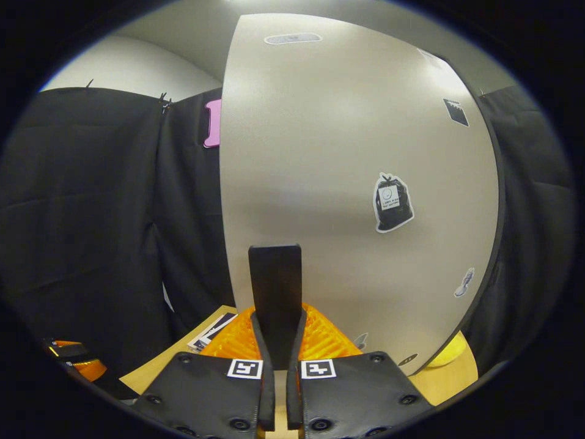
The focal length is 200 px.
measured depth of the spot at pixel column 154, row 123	83.8 cm.
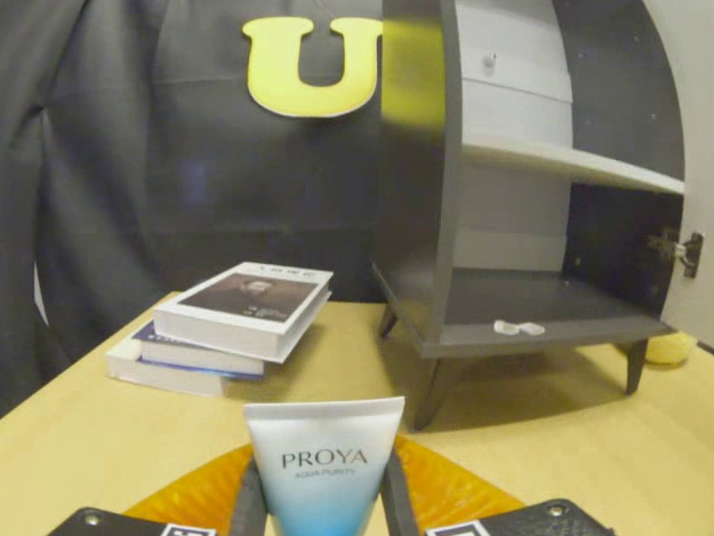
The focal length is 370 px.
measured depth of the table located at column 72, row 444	26.7 cm.
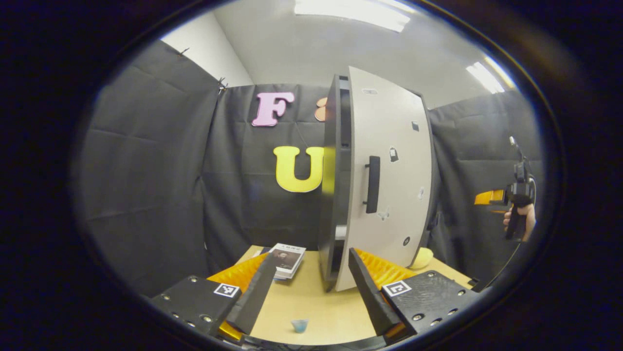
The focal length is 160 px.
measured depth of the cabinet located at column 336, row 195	45.6 cm.
